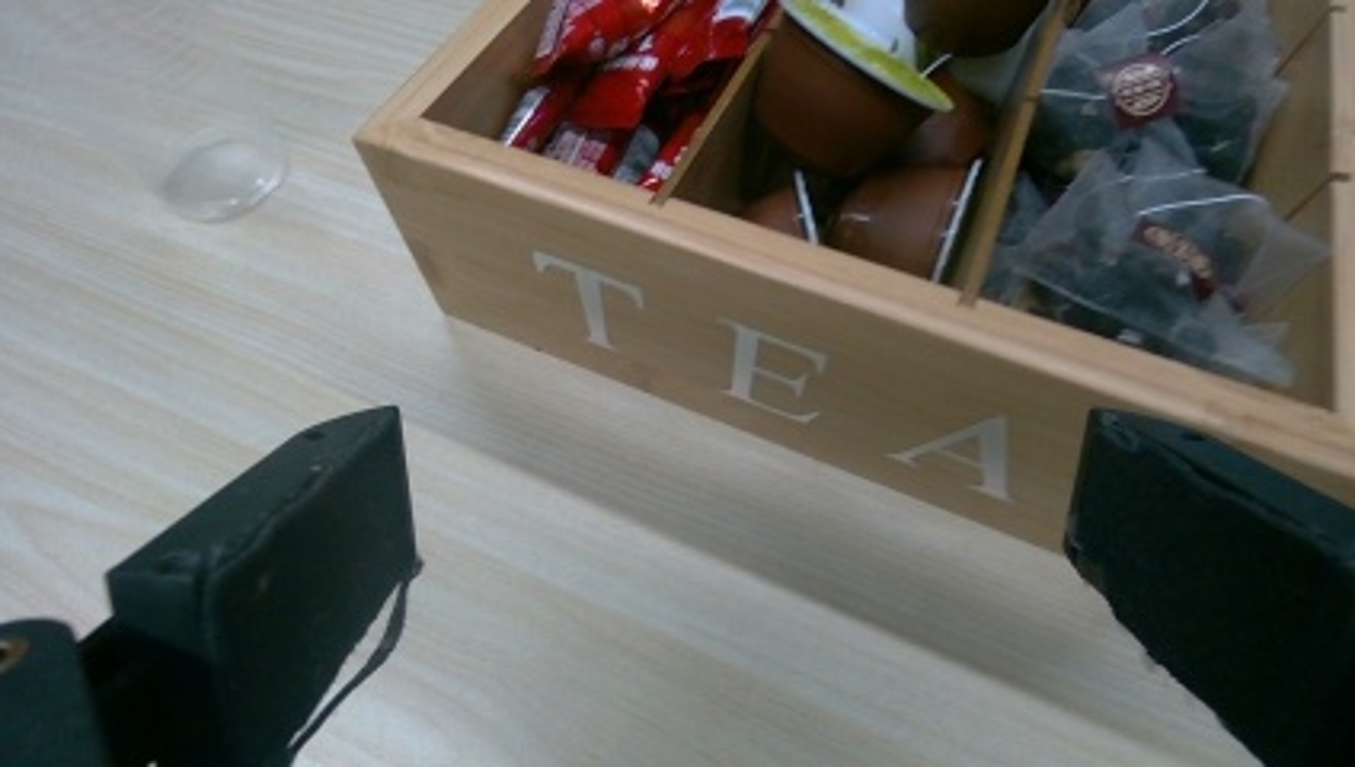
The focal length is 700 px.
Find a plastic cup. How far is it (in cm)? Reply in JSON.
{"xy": [139, 81], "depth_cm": 30.1}
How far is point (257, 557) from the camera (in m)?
0.060
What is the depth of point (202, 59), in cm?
30.9
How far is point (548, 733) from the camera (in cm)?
17.2
